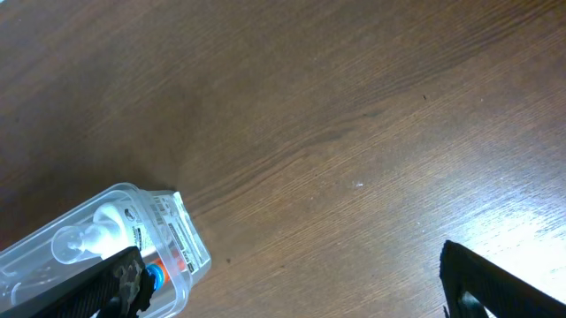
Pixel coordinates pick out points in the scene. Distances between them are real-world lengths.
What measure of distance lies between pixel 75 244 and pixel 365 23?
0.371 m

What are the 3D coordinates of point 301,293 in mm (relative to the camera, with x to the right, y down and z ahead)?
(24, 161, 338)

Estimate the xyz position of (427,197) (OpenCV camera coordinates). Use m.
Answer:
(0.165, 0.045, 0.321)

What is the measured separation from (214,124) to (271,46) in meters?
0.120

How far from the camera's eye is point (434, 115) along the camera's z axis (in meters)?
0.323

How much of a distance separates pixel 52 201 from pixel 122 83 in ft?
0.624

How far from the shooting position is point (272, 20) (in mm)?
355

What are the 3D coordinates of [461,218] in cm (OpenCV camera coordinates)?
(20.0, 6.7, 31.5)

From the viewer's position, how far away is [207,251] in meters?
0.353

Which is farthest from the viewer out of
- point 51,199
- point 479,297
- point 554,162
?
point 51,199

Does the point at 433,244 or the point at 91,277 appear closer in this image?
the point at 91,277

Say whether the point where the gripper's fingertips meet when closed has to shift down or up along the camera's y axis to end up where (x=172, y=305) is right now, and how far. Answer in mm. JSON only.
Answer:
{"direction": "down", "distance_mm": 96}

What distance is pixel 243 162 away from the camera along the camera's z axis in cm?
35.3

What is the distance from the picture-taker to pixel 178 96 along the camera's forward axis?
36.9 centimetres

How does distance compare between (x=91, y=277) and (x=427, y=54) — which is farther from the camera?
(x=427, y=54)

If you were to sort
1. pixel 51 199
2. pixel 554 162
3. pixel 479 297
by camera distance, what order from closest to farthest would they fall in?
pixel 479 297
pixel 554 162
pixel 51 199

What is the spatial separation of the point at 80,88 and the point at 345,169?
0.371 meters

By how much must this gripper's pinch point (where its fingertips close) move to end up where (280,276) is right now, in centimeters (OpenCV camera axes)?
(0.1, 10.8, 24.7)

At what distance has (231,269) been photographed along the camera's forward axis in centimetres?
35.1

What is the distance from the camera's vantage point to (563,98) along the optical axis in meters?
0.304

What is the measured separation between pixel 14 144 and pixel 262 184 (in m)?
0.363

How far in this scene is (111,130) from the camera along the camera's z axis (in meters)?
0.382

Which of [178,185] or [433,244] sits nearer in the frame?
[433,244]

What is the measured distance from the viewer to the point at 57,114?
15.54 inches

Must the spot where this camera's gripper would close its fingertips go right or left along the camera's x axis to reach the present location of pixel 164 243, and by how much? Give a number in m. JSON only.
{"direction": "left", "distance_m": 0.111}

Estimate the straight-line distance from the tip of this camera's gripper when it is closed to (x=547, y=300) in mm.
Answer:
66

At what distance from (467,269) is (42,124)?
0.506 metres
